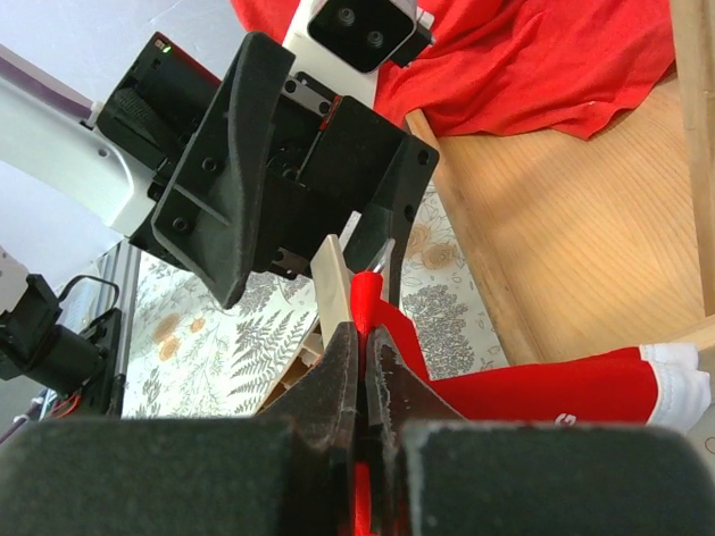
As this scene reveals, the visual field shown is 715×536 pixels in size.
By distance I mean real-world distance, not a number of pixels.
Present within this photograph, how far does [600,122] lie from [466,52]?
0.169 meters

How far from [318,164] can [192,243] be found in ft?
0.250

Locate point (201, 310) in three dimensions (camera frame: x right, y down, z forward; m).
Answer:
(-0.170, 0.047, 0.542)

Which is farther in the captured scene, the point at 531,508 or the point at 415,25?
the point at 415,25

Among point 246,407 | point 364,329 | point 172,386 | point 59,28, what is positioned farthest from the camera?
point 59,28

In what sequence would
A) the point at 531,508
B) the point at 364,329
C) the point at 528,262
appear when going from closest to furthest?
the point at 531,508 < the point at 364,329 < the point at 528,262

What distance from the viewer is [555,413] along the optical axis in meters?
0.153

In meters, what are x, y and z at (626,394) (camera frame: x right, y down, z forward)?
(0.091, 0.043, 0.163)

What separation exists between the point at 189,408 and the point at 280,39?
0.357m

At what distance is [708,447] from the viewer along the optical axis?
8.92 inches

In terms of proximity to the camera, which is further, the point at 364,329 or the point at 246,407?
the point at 246,407

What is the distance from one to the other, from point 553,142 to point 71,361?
53.0cm

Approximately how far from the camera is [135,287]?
67.1 cm

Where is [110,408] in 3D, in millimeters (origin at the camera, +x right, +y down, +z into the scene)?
(-254, 145, 508)

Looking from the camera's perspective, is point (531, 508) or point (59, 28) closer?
point (531, 508)

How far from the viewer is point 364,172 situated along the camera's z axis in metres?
0.258

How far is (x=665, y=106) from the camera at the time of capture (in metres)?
0.371

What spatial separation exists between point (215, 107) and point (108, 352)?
1.510 feet

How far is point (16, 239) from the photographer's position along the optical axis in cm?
76.2

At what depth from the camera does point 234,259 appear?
0.175m

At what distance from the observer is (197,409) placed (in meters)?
0.440

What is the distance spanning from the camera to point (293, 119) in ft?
0.819

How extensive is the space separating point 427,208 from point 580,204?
137mm
